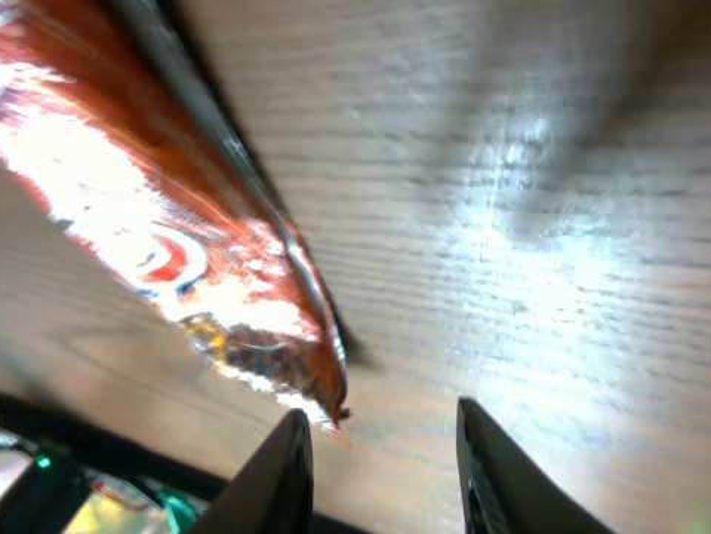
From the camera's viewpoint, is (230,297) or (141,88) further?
(230,297)

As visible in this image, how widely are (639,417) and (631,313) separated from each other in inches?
1.64

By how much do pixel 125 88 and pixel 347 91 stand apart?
0.138 ft

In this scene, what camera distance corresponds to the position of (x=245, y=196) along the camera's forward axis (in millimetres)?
114

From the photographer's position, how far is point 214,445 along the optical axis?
1.040 ft

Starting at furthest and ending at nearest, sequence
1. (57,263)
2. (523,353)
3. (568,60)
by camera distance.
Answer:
(57,263), (523,353), (568,60)

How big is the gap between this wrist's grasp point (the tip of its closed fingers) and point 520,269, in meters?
0.050

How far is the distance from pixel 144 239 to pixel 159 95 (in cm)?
3.3

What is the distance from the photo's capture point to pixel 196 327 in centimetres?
13.6

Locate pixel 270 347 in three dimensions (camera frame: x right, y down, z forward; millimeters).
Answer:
(-24, 23, 139)

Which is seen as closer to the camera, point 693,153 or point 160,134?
point 693,153

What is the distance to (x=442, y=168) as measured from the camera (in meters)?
0.096

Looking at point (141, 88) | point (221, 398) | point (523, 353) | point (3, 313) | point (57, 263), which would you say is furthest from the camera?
point (3, 313)

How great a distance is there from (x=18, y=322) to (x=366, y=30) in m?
0.301

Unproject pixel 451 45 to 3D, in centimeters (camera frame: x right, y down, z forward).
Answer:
(1.6, -3.7, 7.9)

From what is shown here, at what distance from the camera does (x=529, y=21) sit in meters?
0.072

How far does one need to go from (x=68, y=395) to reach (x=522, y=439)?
362 millimetres

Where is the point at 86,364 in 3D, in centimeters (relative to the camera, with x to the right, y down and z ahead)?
(-16.6, 6.0, 30.0)

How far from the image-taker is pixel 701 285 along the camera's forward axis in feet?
0.300

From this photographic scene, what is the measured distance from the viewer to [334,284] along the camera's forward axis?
0.139 m

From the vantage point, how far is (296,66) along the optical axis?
93mm

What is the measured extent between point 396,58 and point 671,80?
44 millimetres

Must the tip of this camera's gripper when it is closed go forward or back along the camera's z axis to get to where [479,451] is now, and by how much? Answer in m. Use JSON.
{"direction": "back", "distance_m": 0.025}

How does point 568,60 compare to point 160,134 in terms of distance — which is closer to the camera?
point 568,60

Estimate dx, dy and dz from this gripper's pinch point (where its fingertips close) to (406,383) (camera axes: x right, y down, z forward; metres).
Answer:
(0.015, 0.005, 0.067)

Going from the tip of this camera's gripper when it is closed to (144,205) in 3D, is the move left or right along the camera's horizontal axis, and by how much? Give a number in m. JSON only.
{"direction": "left", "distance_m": 0.048}

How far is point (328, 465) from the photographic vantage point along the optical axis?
254mm
